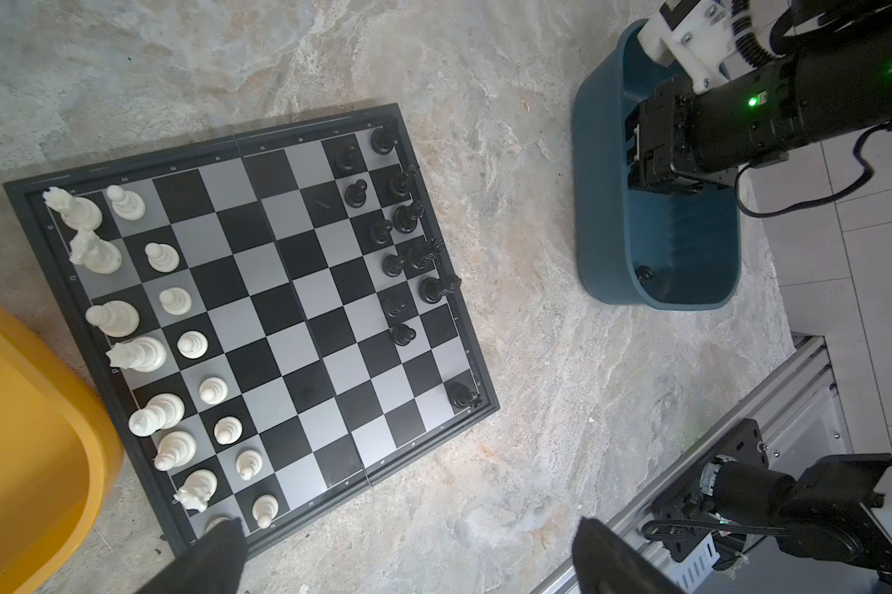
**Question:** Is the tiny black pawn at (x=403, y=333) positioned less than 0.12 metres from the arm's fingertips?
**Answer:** No.

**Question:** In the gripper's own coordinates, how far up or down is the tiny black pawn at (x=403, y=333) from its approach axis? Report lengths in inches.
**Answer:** 1.2 inches down.

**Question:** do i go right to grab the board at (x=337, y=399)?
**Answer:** No.

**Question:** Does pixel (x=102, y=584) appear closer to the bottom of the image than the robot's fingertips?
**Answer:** Yes.

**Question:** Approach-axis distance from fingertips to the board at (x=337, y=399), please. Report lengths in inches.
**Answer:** Approximately 5.9 inches.

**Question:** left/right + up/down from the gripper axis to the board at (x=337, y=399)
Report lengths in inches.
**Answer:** 1.9 inches left, 2.6 inches down.

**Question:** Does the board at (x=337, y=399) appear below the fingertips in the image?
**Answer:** No.

